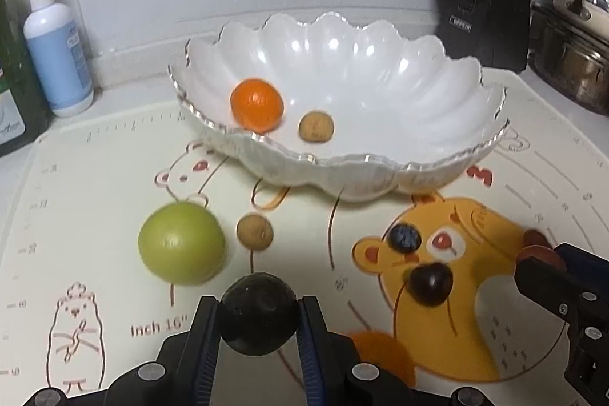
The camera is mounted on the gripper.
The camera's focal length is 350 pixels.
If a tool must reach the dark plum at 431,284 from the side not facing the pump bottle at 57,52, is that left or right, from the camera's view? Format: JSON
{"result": "right"}
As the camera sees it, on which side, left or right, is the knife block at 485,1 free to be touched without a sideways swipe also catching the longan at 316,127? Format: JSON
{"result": "right"}
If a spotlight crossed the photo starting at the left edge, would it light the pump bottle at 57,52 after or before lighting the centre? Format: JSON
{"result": "before"}
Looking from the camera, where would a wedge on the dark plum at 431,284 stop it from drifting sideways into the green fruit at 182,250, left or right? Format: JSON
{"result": "left"}
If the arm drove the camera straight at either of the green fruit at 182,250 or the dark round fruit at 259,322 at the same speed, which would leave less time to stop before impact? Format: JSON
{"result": "the dark round fruit"}
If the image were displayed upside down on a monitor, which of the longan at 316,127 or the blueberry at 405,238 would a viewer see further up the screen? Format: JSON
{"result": "the blueberry"}
